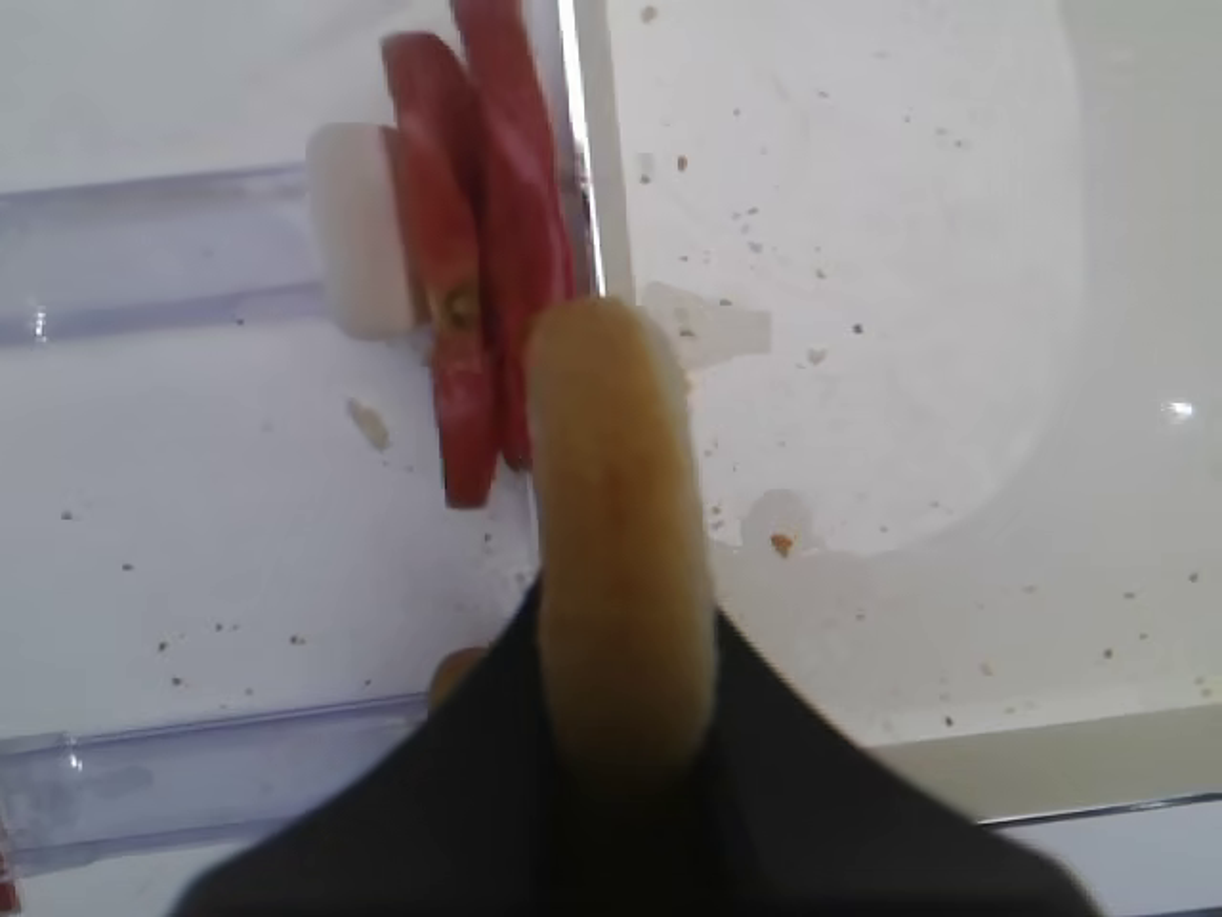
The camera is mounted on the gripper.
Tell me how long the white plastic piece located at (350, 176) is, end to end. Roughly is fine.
4 centimetres.
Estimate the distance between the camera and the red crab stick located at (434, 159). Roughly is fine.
16 centimetres.
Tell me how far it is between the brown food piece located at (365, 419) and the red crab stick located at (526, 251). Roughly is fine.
9 centimetres.
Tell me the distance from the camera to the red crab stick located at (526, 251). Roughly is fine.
16 centimetres.
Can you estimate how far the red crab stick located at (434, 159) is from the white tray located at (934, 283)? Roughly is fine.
13 centimetres.
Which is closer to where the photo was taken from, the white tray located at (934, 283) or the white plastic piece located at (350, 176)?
The white plastic piece.
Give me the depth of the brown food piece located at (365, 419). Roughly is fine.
23 centimetres.
